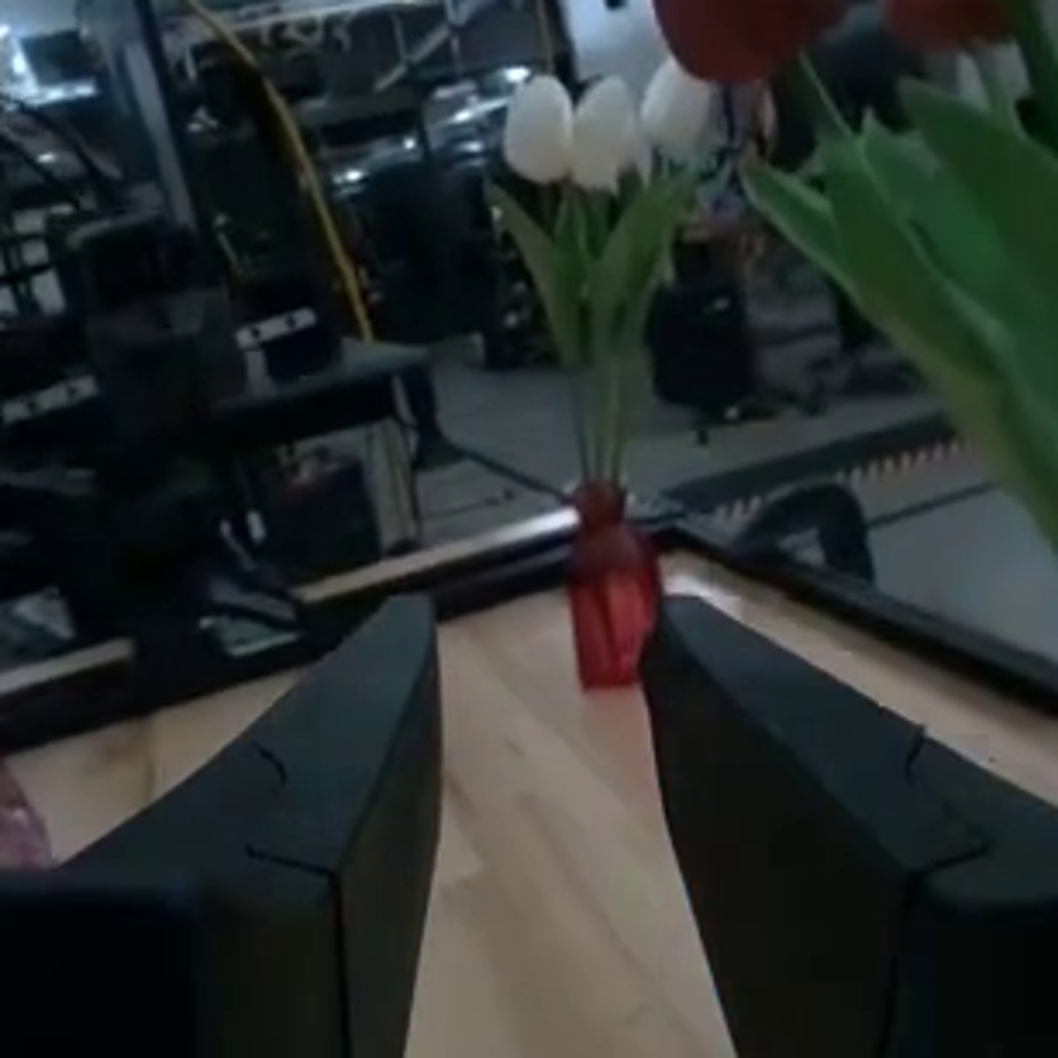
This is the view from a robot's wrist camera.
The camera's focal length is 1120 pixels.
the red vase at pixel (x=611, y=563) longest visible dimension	4 inches.
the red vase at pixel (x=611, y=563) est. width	2 inches.
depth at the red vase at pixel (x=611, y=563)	24 inches.
